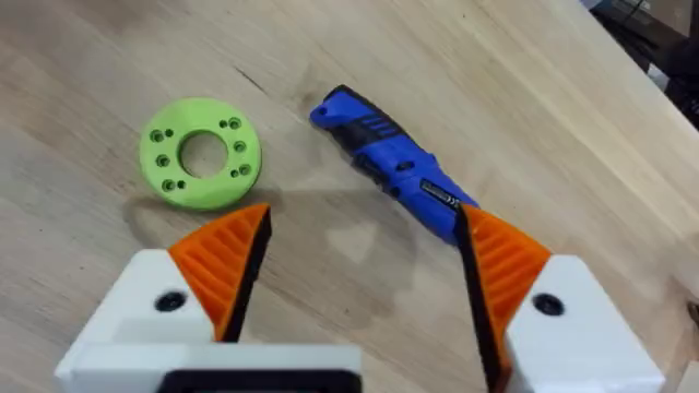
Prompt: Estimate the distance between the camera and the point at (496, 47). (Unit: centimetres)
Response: 40.7 centimeters

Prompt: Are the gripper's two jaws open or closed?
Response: Open

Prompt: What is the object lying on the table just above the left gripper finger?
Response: A green ring-shaped disc with small holes

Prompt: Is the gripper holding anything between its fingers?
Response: No, it is not.

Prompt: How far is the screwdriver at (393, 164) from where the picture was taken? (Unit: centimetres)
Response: 32.4 centimeters

